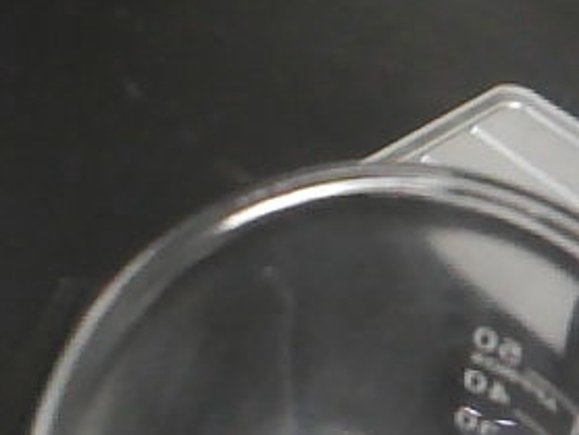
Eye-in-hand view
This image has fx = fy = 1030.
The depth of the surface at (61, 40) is 669 mm.
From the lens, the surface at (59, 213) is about 550 mm away.
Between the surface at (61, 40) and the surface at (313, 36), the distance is 164 mm.
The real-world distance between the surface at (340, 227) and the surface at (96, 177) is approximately 470 mm.
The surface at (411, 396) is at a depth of 123 mm.
